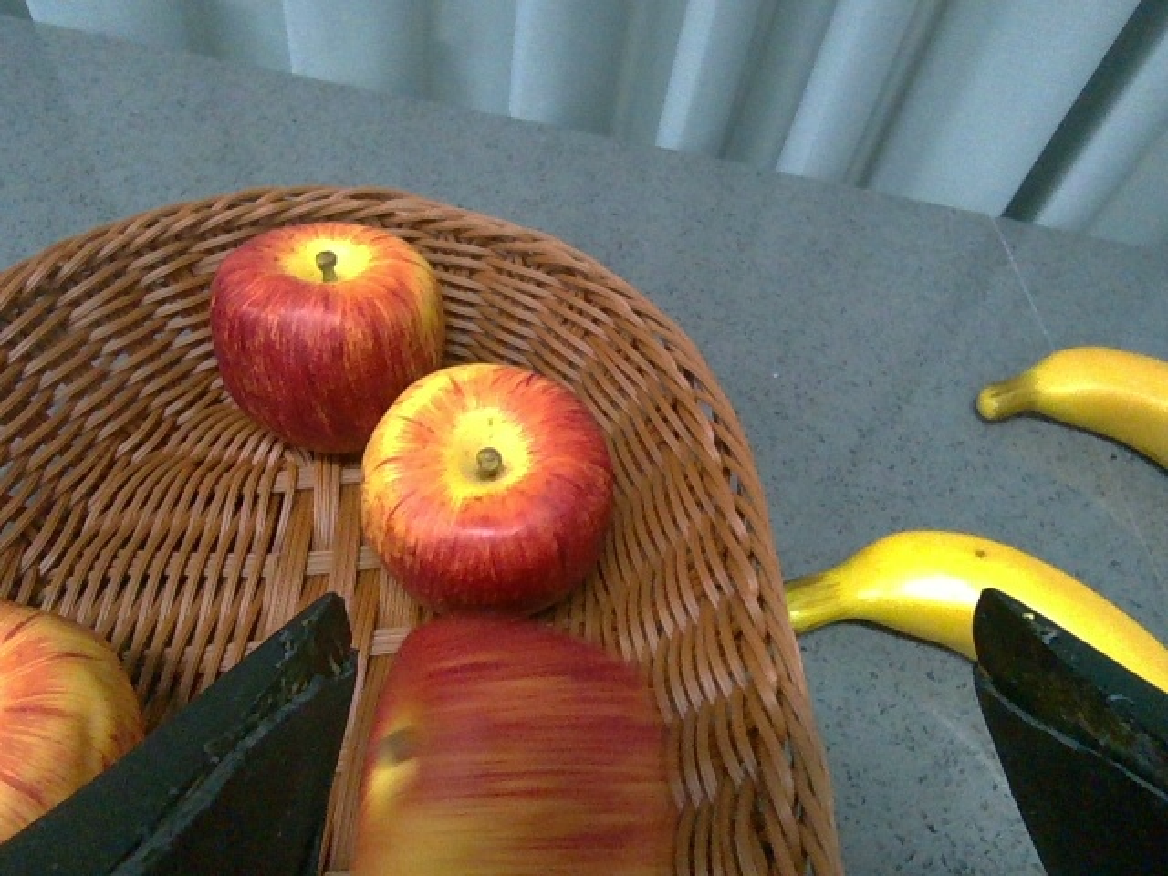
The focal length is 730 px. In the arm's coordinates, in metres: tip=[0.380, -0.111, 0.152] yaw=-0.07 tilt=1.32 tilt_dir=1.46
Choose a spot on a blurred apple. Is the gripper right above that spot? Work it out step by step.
Blurred apple: pixel (513, 756)
Where the gripper would land: (530, 869)
Error right in the picture: about -0.012 m
Error up in the picture: about 0.005 m
Picture right, in the arm's axes = (cos(yaw), sin(yaw)) = (cos(-0.07), sin(-0.07)) = (0.998, -0.070)
Picture up, in the arm's axes = (-sin(yaw), cos(yaw)) = (0.070, 0.998)
Move = error right * picture right + error up * picture up = -0.012 * (0.998, -0.070) + 0.005 * (0.070, 0.998) = (-0.012, 0.006) m
New position = tip + move = (0.380, -0.111) + (-0.012, 0.006) = (0.368, -0.105) m
Length of the move = sqrt((-0.012)^2 + 0.006^2) = 0.013 m
Lined up (within 0.02 m)? 0.013 < 0.02, so yes
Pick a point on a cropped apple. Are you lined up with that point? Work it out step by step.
Cropped apple: pixel (55, 714)
Where the gripper would land: (530, 869)
Error right in the picture: about -0.099 m
Error up in the picture: about 0.004 m
Picture right, in the arm's axes = (cos(yaw), sin(yaw)) = (cos(-0.07), sin(-0.07)) = (0.998, -0.070)
Picture up, in the arm's axes = (-sin(yaw), cos(yaw)) = (0.070, 0.998)
Move = error right * picture right + error up * picture up = -0.099 * (0.998, -0.070) + 0.004 * (0.070, 0.998) = (-0.099, 0.011) m
New position = tip + move = (0.380, -0.111) + (-0.099, 0.011) = (0.281, -0.100) m
Length of the move = sqrt((-0.099)^2 + 0.011^2) = 0.100 m
Lined up (within 0.02 m)? 0.100 >= 0.02, so no
